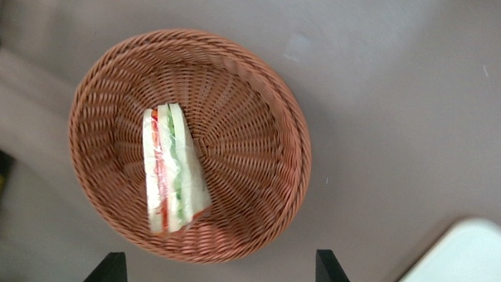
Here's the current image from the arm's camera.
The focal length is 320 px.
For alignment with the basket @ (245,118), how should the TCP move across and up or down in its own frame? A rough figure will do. right: 0.02 m, then up: 0.04 m
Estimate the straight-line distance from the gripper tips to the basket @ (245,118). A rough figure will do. 0.25 m
